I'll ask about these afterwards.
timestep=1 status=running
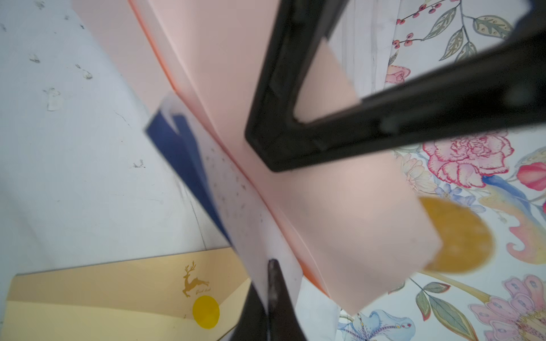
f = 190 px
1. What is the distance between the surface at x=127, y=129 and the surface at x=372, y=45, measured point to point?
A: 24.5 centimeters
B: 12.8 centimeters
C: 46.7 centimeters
C
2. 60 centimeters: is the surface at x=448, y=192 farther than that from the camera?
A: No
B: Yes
A
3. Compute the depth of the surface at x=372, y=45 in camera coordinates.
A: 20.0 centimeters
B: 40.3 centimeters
B
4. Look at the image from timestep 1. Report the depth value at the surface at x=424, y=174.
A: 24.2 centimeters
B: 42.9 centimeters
B
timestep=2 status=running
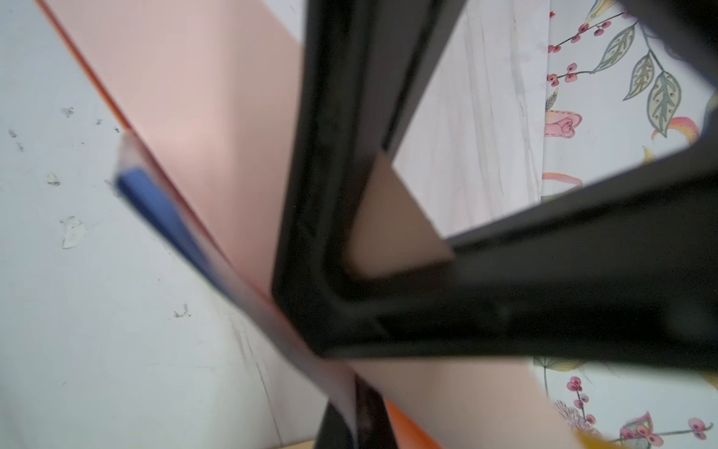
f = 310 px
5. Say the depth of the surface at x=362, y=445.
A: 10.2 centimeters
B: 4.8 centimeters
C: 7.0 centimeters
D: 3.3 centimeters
C
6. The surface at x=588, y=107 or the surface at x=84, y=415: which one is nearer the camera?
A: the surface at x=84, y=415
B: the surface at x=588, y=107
A
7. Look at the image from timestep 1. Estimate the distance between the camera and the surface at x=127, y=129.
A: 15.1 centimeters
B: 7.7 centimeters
A
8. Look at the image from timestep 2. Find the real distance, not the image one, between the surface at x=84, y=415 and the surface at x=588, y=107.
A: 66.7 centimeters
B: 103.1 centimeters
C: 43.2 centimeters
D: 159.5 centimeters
A
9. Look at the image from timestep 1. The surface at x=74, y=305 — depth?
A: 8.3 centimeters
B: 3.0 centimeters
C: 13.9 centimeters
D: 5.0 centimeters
C
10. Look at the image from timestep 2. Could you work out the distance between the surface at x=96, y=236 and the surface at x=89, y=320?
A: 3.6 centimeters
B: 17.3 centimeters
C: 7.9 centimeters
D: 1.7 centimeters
A
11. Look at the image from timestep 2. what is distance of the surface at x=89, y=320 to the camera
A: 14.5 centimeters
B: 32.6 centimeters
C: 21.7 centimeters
A
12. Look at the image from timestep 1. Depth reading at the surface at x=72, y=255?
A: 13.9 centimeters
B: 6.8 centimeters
A
